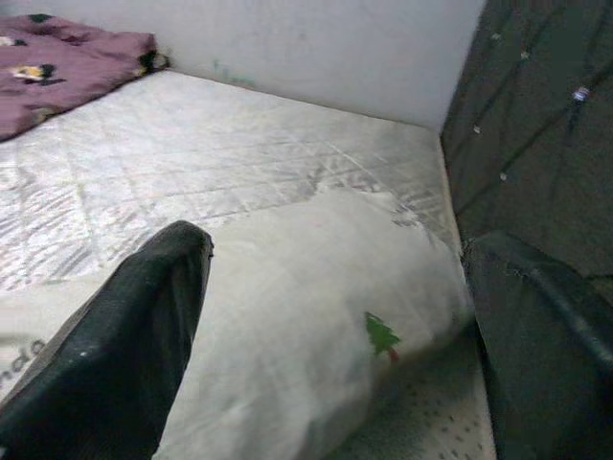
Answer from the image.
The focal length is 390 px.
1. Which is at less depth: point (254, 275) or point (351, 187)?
point (254, 275)
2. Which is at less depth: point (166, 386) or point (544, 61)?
point (166, 386)
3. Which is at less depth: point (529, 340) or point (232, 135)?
point (529, 340)
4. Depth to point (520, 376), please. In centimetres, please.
8.0cm
